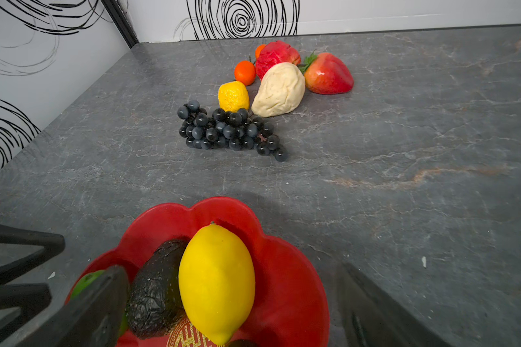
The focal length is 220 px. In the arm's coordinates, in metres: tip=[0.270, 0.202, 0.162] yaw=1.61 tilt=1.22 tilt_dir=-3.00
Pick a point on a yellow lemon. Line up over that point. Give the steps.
Yellow lemon: at (215, 275)
Spot straight below the gripper: (275, 320)
Gap right in the picture ≈ -0.038 m
Gap up in the picture ≈ 0.024 m
Picture right, in the arm's axes = (cos(yaw), sin(yaw)) = (cos(1.61), sin(1.61)) = (-0.039, 0.999)
Picture up, in the arm's axes = (-sin(yaw), cos(yaw)) = (-0.999, -0.039)
Move = gap right × picture right + gap up × picture up = -0.038 × (-0.039, 0.999) + 0.024 × (-0.999, -0.039) = (-0.022, -0.039) m
New position = tip + move = (0.270, 0.202) + (-0.022, -0.039) = (0.248, 0.163) m
Length of the move = √((-0.022)² + (-0.039)²) = 0.045 m
Lined up before the move (within 0.02 m)? 0.045 ≥ 0.02, so no
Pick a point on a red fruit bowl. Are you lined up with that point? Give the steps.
Red fruit bowl: at (287, 320)
Spot straight below the gripper: (275, 320)
Gap right in the picture ≈ 0.011 m
Gap up in the picture ≈ 0.000 m
Picture right, in the arm's axes = (cos(yaw), sin(yaw)) = (cos(1.61), sin(1.61)) = (-0.039, 0.999)
Picture up, in the arm's axes = (-sin(yaw), cos(yaw)) = (-0.999, -0.039)
Move = gap right × picture right + gap up × picture up = 0.011 × (-0.039, 0.999) + 0.000 × (-0.999, -0.039) = (0.000, 0.011) m
New position = tip + move = (0.270, 0.202) + (0.000, 0.011) = (0.270, 0.213) m
Length of the move = √(0.000² + 0.011²) = 0.011 m
Lined up (within 0.02 m)? 0.011 < 0.02, so yes
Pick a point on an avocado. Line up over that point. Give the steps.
Avocado: at (155, 309)
Spot straight below the gripper: (275, 320)
Gap right in the picture ≈ -0.097 m
Gap up in the picture ≈ 0.005 m
Picture right, in the arm's axes = (cos(yaw), sin(yaw)) = (cos(1.61), sin(1.61)) = (-0.039, 0.999)
Picture up, in the arm's axes = (-sin(yaw), cos(yaw)) = (-0.999, -0.039)
Move = gap right × picture right + gap up × picture up = -0.097 × (-0.039, 0.999) + 0.005 × (-0.999, -0.039) = (-0.001, -0.097) m
New position = tip + move = (0.270, 0.202) + (-0.001, -0.097) = (0.269, 0.105) m
Length of the move = √((-0.001)² + (-0.097)²) = 0.097 m
Lined up before the move (within 0.02 m)? 0.097 ≥ 0.02, so no
